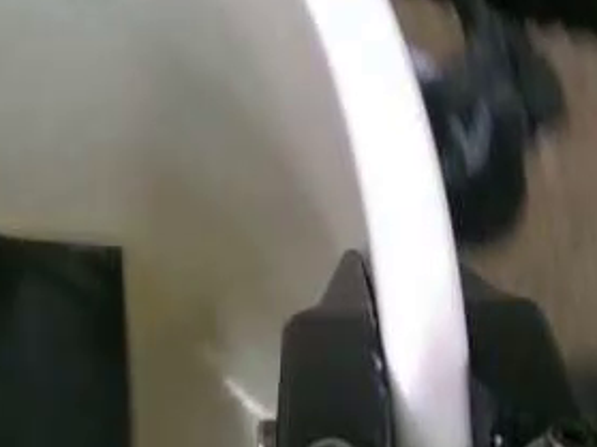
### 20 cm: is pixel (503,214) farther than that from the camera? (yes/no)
Yes

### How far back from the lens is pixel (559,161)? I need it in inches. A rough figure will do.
14 in

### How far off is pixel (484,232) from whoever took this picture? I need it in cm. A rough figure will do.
36 cm

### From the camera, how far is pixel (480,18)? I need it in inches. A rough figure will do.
15 in

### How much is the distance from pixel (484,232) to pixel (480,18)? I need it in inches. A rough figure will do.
4 in

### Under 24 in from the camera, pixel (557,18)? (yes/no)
Yes

